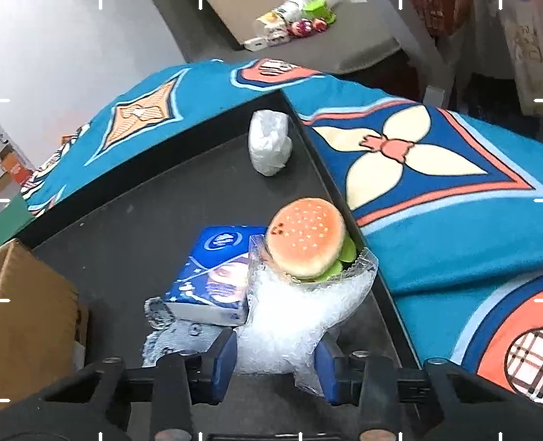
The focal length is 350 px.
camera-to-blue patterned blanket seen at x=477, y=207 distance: 0.21 meters
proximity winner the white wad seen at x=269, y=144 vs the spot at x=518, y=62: The white wad seen at x=269, y=144
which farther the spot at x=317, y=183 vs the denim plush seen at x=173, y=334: The spot at x=317, y=183
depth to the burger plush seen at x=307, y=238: 0.20 meters
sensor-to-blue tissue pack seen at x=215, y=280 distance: 0.20 meters
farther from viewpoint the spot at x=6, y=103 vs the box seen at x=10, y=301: The spot at x=6, y=103
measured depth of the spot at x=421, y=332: 0.18 meters
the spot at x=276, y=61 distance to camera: 0.49 meters
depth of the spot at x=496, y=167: 0.22 meters
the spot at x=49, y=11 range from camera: 1.08 meters
